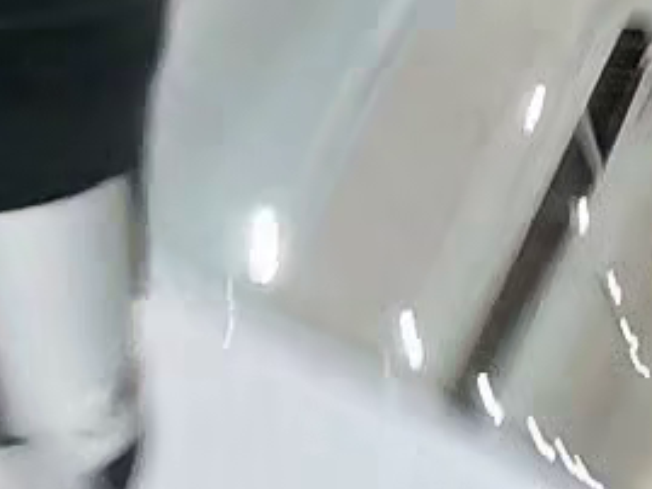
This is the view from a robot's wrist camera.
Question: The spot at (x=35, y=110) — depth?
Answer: 0.059 m

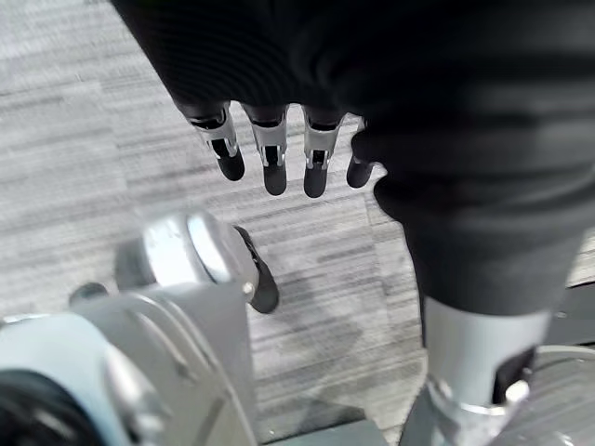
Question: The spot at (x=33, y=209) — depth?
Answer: 0.517 m

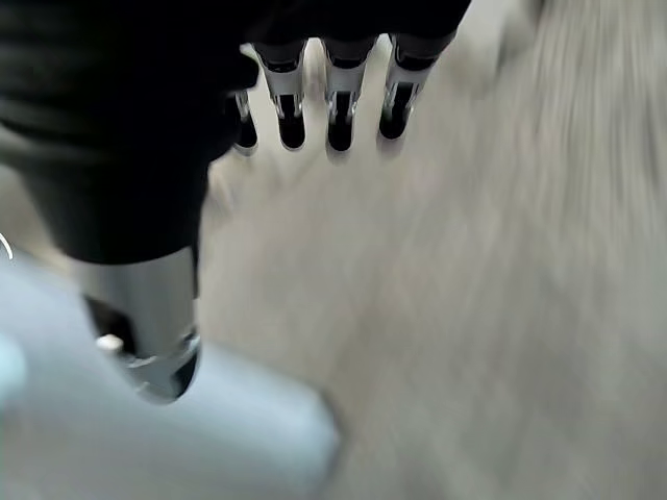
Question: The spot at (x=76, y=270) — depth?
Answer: 0.063 m

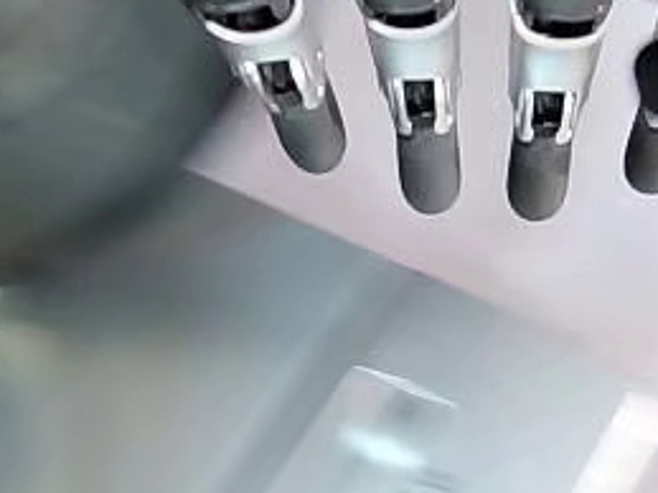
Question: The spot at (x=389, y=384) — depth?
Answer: 0.329 m

